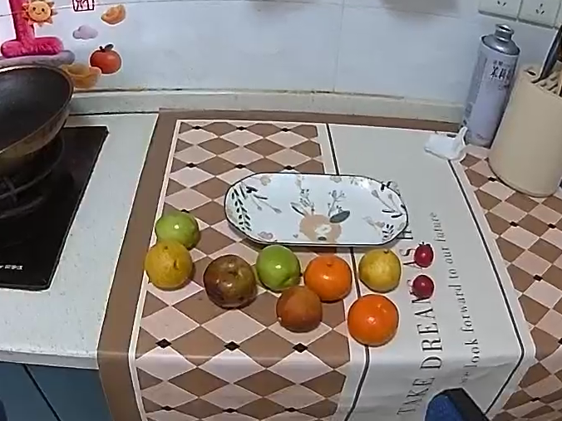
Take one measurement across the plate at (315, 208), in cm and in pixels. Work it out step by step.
Actual span: about 28.4 cm
Opposite edges: (224, 208), (407, 211)
Apparent span = sqrt((407 - 224)^2 + (211 - 208)^2) = 183 px
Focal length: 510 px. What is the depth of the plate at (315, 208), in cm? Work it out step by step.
Depth = focal length * actual span / apparent span = 510 * 28.4 / 183 = 79.1 cm
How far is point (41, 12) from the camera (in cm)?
85.8
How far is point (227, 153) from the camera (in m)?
0.898
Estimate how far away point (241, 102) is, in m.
0.981
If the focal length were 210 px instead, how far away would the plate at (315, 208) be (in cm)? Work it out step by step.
Depth = focal length * actual span / apparent span = 210 * 28.4 / 183 = 32.6 cm
